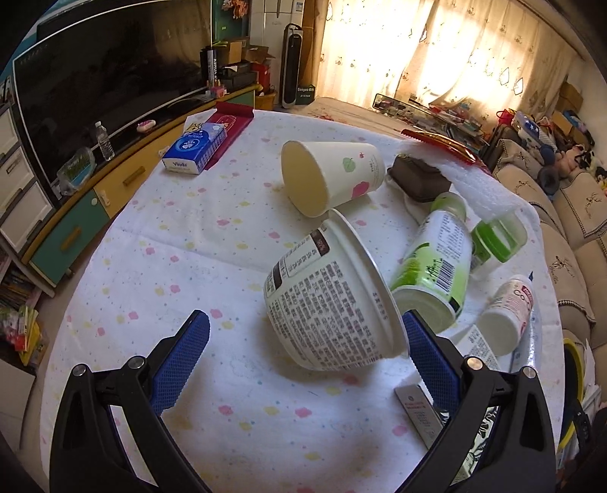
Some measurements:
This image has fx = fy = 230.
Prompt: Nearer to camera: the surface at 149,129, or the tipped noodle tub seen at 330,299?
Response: tipped noodle tub seen at 330,299

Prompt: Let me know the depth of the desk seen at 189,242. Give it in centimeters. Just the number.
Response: 18

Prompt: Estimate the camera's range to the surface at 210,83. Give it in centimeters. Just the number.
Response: 134

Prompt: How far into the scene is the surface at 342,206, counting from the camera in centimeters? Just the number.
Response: 23

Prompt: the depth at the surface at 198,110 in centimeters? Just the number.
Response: 121

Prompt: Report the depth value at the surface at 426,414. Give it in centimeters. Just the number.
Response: 10

